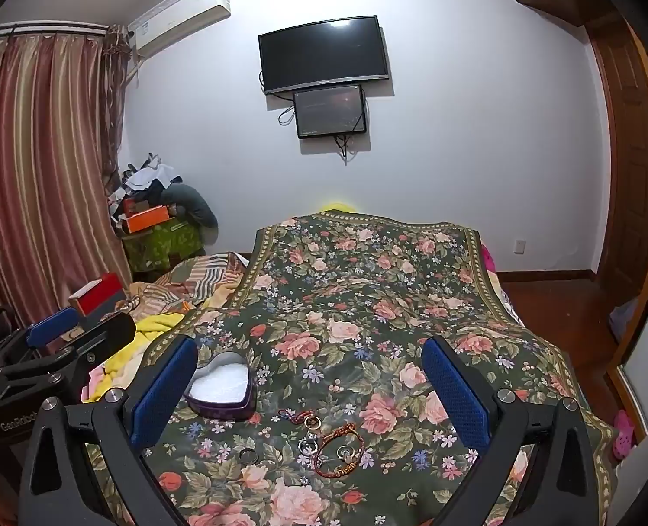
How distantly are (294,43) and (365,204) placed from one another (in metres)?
1.07

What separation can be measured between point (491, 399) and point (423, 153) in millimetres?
1538

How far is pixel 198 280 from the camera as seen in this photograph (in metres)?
1.09

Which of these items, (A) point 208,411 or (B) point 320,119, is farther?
(B) point 320,119

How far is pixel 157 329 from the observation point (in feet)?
1.69

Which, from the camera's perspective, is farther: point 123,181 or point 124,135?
point 124,135

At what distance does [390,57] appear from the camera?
114.9 centimetres

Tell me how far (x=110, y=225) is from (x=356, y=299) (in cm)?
177.2

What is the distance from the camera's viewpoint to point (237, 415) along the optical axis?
0.878 ft

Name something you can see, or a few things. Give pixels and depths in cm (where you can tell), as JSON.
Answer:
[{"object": "bedspread", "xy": [381, 281]}, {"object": "red braided bracelet", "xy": [340, 450]}, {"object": "dark ring", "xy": [249, 455]}, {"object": "small red charm", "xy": [296, 416], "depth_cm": 28.3}]

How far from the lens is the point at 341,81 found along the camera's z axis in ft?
3.98

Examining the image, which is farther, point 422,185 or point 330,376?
point 422,185

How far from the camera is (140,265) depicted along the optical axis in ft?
4.92

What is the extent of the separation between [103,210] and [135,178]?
0.35 meters

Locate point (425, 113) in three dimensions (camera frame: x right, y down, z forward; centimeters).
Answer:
(58.2, -83.0, 125.5)

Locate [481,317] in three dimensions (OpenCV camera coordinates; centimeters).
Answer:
(36.4, 12.3, 52.8)

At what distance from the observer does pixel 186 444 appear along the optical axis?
224mm

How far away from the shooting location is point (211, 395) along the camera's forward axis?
0.922ft
